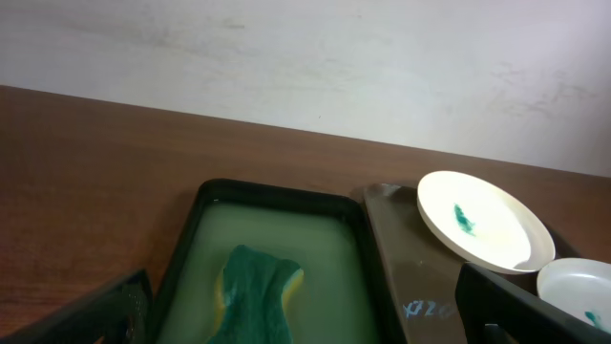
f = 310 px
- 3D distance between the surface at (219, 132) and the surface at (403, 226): 346 mm.
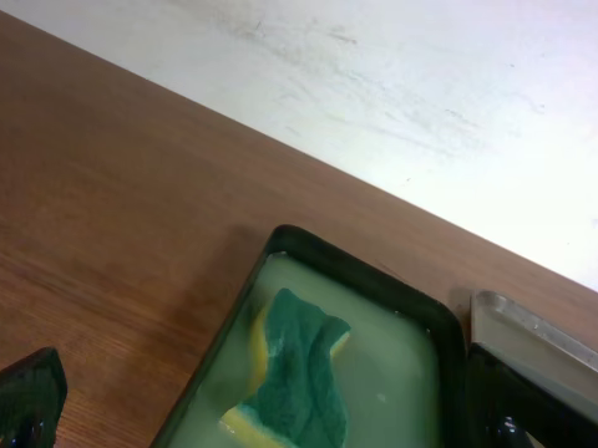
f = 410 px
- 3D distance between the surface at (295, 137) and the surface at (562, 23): 357 mm.
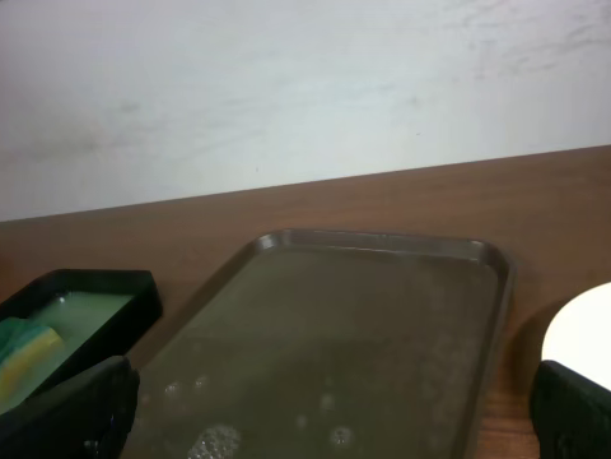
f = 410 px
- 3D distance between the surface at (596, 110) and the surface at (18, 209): 1076 mm.
